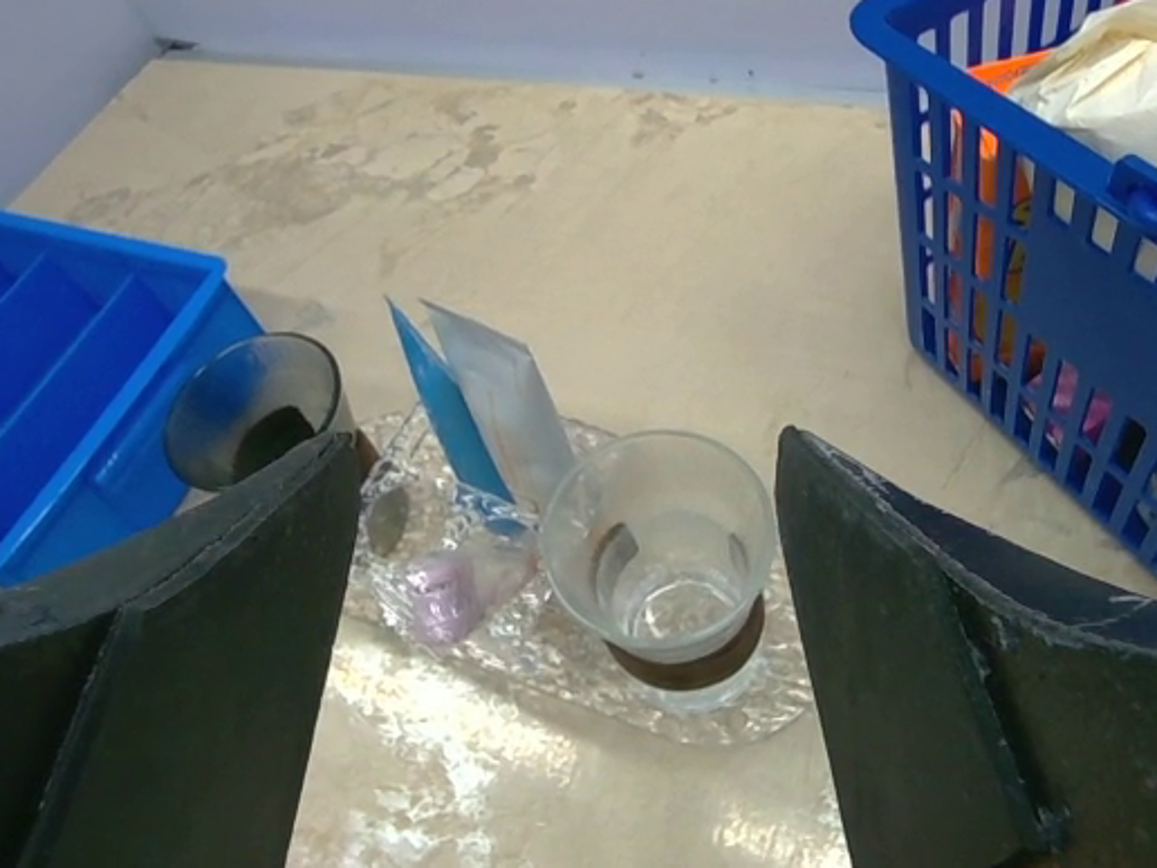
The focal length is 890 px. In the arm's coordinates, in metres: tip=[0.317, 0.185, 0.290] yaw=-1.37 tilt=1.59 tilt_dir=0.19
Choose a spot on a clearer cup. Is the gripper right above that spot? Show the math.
Clearer cup: at (660, 530)
Going straight down, the gripper lands at: (721, 826)
Error right in the picture ≈ -0.009 m
Error up in the picture ≈ 0.102 m
Picture right, in the arm's axes = (cos(yaw), sin(yaw)) = (cos(-1.37), sin(-1.37)) = (0.199, -0.980)
Picture up, in the arm's axes = (-sin(yaw), cos(yaw)) = (0.980, 0.199)
Move = error right × picture right + error up × picture up = -0.009 × (0.199, -0.980) + 0.102 × (0.980, 0.199) = (0.098, 0.029) m
New position = tip + move = (0.317, 0.185) + (0.098, 0.029) = (0.415, 0.214) m
Distance to move = √(0.098² + 0.029²) = 0.102 m
Lined up (within 0.02 m)? 0.102 ≥ 0.02, so no
